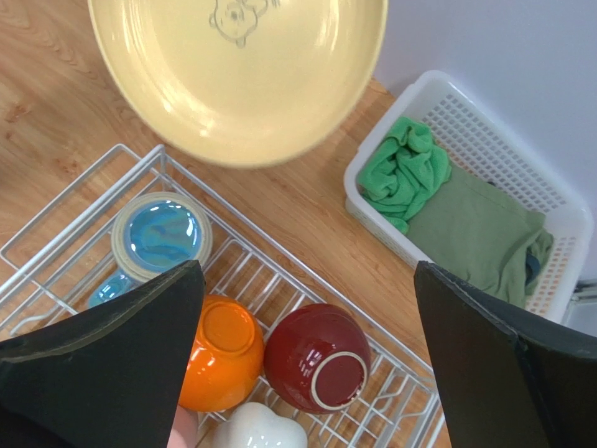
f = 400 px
- Please identify whether the dark red bowl near (318,353) or the bright green cloth near (403,175) is farther from the gripper's fingertips.
- The bright green cloth
- which is further from the gripper's fingertips, the orange bowl near (226,358) or the tan plate near (243,72)? give the object's name.
- The orange bowl
